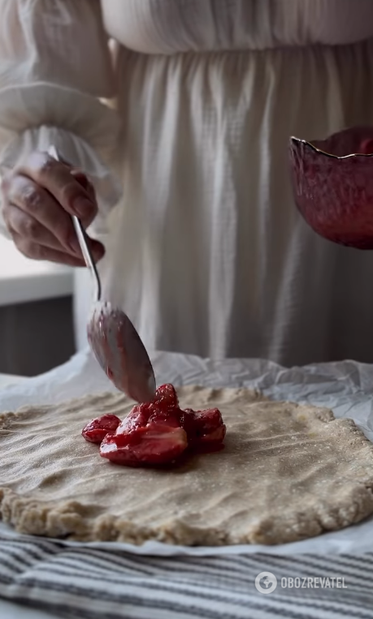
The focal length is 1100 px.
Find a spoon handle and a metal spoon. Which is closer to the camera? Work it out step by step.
Spoon handle: at (82, 242), depth ≈ 79.4 cm
Metal spoon: at (114, 336), depth ≈ 71.9 cm
Compare the depths: 71.9 < 79.4
Closer: metal spoon
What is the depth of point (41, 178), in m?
0.822
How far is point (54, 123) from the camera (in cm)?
95.3
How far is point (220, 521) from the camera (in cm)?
60.3
